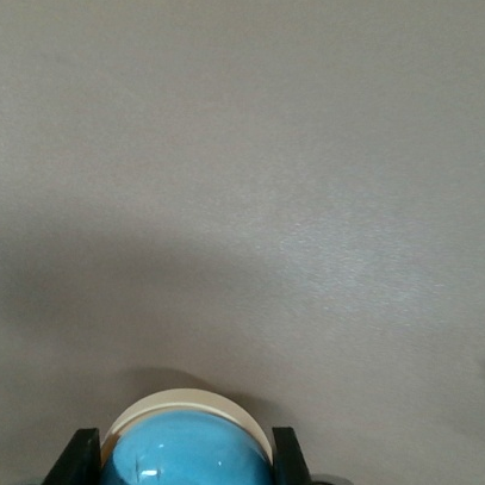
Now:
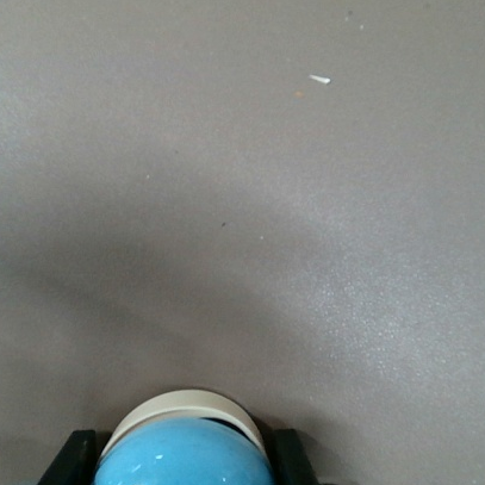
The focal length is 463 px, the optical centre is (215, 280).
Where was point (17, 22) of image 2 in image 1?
out of view
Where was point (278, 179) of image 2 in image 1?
out of view
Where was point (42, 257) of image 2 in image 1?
[111, 30]
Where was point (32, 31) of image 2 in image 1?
out of view
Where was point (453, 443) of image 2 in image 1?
[457, 130]
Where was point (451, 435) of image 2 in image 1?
[455, 124]
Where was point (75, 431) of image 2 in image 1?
on the gripper
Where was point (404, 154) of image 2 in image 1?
out of view
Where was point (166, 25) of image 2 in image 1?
out of view
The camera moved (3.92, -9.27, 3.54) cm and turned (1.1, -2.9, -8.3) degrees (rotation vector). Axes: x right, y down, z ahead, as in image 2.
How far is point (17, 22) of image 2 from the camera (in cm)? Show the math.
In image 1: out of view, so can't triangulate
Estimated depth ≈ 14.9 cm
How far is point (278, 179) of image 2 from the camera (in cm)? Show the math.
In image 1: out of view, so can't triangulate
Estimated depth ≈ 14.6 cm
